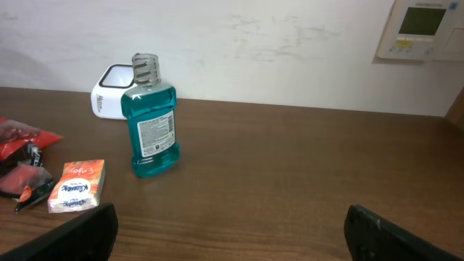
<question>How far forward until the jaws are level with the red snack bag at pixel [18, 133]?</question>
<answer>around 10.2 inches</answer>
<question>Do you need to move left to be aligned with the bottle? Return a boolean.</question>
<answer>true</answer>
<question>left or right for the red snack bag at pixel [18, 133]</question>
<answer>left</answer>
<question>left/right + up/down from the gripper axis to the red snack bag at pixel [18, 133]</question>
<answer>left 13.3 inches, then down 3.4 inches</answer>
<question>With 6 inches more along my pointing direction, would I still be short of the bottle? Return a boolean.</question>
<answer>true</answer>
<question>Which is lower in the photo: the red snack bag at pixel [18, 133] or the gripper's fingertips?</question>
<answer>the gripper's fingertips</answer>
